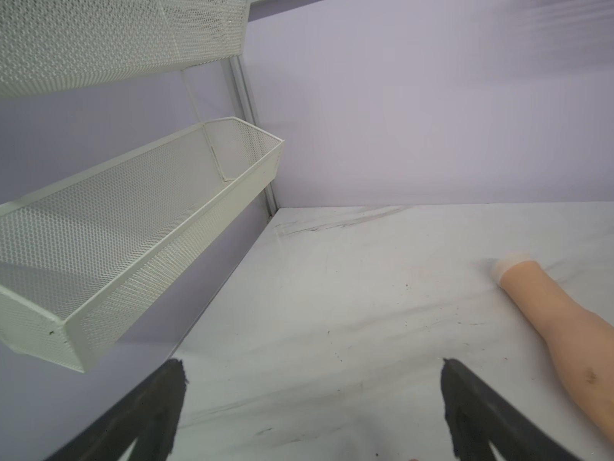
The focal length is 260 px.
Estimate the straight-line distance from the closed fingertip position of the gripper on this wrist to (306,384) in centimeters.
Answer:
22.0

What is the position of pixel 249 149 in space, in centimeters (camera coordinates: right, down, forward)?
(-9.1, -12.2, 41.7)

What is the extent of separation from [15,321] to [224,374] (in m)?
0.203

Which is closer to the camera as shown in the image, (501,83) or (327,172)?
(501,83)

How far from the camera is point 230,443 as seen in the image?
25.9 centimetres

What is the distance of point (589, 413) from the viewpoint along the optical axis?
19.8cm

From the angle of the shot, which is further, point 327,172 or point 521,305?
point 327,172

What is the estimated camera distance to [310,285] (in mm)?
409

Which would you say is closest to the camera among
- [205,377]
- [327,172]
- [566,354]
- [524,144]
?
[566,354]

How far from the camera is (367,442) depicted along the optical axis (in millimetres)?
232

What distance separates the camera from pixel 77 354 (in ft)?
0.561

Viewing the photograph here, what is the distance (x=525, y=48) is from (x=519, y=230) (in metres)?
0.261

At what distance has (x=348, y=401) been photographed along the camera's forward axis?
0.264m

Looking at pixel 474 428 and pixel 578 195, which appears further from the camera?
pixel 578 195

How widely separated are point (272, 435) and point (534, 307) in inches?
11.75

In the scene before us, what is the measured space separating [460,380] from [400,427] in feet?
0.654

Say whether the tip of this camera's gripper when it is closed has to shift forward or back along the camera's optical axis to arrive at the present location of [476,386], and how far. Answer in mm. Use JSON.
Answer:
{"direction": "back", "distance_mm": 19}

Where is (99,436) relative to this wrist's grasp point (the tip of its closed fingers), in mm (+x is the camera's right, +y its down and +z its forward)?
(-53, -3, -32)

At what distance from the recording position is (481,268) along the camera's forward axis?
0.360 metres

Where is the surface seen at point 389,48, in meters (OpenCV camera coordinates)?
(0.142, -0.293, 0.436)

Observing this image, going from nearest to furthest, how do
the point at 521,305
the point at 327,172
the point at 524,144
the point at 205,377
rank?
the point at 521,305
the point at 205,377
the point at 524,144
the point at 327,172

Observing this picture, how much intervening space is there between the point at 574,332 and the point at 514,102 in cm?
35.4

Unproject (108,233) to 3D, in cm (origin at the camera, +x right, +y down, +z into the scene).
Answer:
(-22.5, 0.3, 30.1)

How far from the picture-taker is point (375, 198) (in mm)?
584

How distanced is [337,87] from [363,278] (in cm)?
34.3

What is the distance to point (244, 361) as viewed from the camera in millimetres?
328

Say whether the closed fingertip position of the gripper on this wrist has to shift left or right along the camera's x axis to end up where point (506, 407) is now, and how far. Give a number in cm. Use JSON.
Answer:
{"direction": "right", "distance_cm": 5.1}
